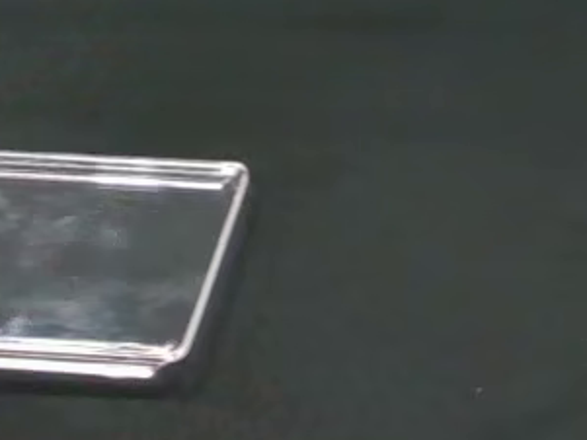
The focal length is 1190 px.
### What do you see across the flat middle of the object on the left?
Cloudy, pale patches

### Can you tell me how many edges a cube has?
12

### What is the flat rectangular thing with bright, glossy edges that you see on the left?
A shallow, clear-looking tray

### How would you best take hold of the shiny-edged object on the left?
Gently, by its raised rim

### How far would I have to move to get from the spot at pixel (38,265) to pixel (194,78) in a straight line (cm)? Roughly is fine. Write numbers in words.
Twelve centimetres.

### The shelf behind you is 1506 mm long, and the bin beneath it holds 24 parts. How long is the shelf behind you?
1506 mm

